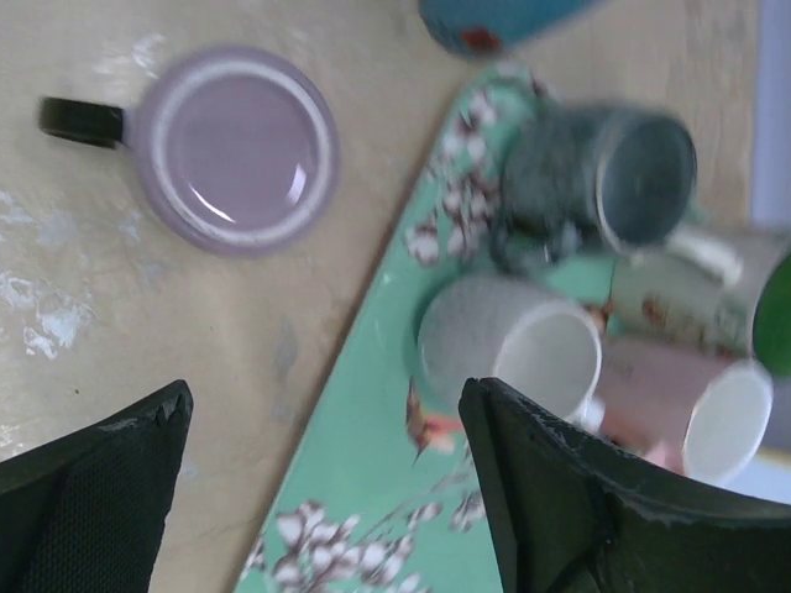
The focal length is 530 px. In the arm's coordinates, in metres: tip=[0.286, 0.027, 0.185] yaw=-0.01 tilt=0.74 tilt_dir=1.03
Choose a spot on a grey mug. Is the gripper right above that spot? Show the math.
Grey mug: pixel (601, 173)
Spot straight below the gripper: (222, 288)
Gap right in the picture ≈ 0.179 m
Gap up in the picture ≈ 0.064 m
Picture right, in the arm's axes = (cos(yaw), sin(yaw)) = (cos(-0.01), sin(-0.01)) = (1.000, -0.010)
Picture up, in the arm's axes = (-sin(yaw), cos(yaw)) = (0.010, 1.000)
Move = gap right × picture right + gap up × picture up = 0.179 × (1.000, -0.010) + 0.064 × (0.010, 1.000) = (0.180, 0.062) m
New position = tip + move = (0.286, 0.027) + (0.180, 0.062) = (0.466, 0.089) m
Length of the move = √(0.180² + 0.062²) = 0.190 m
Lined up (within 0.02 m)? 0.190 ≥ 0.02, so no
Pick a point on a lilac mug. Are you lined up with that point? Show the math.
Lilac mug: pixel (236, 148)
Spot straight below the gripper: (222, 288)
Gap right in the picture ≈ -0.007 m, ignoring height (the point only appears right of the landing spot because of the viewpoint)
Gap up in the picture ≈ 0.070 m
Picture right, in the arm's axes = (cos(yaw), sin(yaw)) = (cos(-0.01), sin(-0.01)) = (1.000, -0.010)
Picture up, in the arm's axes = (-sin(yaw), cos(yaw)) = (0.010, 1.000)
Move = gap right × picture right + gap up × picture up = -0.007 × (1.000, -0.010) + 0.070 × (0.010, 1.000) = (-0.006, 0.070) m
New position = tip + move = (0.286, 0.027) + (-0.006, 0.070) = (0.280, 0.097) m
Length of the move = √((-0.006)² + 0.070²) = 0.070 m
Lined up (within 0.02 m)? 0.070 ≥ 0.02, so no
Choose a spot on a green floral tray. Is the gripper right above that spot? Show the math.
Green floral tray: pixel (366, 420)
Spot straight below the gripper: (222, 288)
Gap right in the picture ≈ 0.089 m
Gap up in the picture ≈ -0.096 m
Picture right, in the arm's axes = (cos(yaw), sin(yaw)) = (cos(-0.01), sin(-0.01)) = (1.000, -0.010)
Picture up, in the arm's axes = (-sin(yaw), cos(yaw)) = (0.010, 1.000)
Move = gap right × picture right + gap up × picture up = 0.089 × (1.000, -0.010) + (-0.096) × (0.010, 1.000) = (0.088, -0.097) m
New position = tip + move = (0.286, 0.027) + (0.088, -0.097) = (0.374, -0.070) m
Length of the move = √(0.088² + (-0.097)²) = 0.131 m
Lined up (within 0.02 m)? 0.131 ≥ 0.02, so no
